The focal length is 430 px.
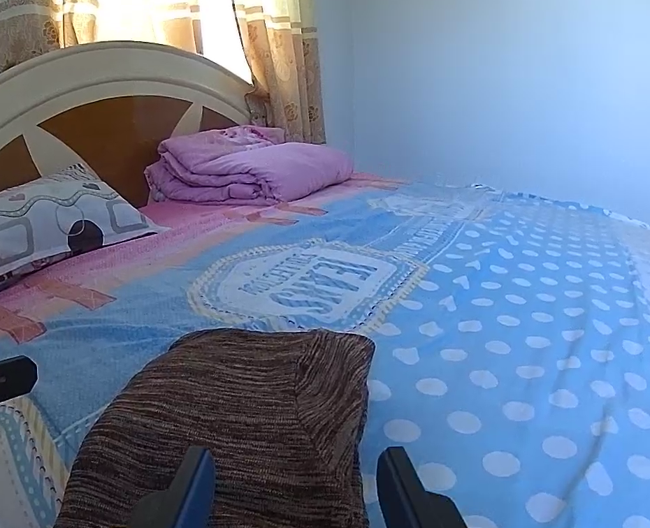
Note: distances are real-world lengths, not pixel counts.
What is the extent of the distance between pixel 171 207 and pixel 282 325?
2.737ft

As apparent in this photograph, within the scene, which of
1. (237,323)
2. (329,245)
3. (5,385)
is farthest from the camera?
(329,245)

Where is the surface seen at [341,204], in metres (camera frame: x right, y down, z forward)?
(0.043, -0.152, 1.097)

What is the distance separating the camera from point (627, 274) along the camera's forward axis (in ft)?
2.236

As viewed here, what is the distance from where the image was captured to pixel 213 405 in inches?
11.78

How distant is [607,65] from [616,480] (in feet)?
7.577

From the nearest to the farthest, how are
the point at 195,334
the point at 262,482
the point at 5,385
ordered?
1. the point at 5,385
2. the point at 262,482
3. the point at 195,334

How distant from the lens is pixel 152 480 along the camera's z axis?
245 millimetres

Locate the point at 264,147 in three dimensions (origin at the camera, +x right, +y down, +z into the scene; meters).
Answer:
(-0.184, -0.374, 1.324)

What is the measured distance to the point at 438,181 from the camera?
239.5cm

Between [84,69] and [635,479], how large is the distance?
4.633 ft

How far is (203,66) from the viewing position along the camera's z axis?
1.398 metres

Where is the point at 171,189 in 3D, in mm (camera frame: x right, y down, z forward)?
(-460, -240, 1247)

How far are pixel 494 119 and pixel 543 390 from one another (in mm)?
2115

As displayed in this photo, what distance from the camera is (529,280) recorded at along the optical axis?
2.117 ft

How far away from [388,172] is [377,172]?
0.075 m

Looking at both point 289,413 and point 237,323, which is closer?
point 289,413

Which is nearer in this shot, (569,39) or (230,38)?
(230,38)

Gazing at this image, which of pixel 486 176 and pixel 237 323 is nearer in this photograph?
pixel 237 323

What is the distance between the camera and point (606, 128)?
72.04 inches

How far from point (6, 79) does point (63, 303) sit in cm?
74.5

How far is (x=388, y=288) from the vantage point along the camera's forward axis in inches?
23.72

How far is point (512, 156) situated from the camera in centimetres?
214.2
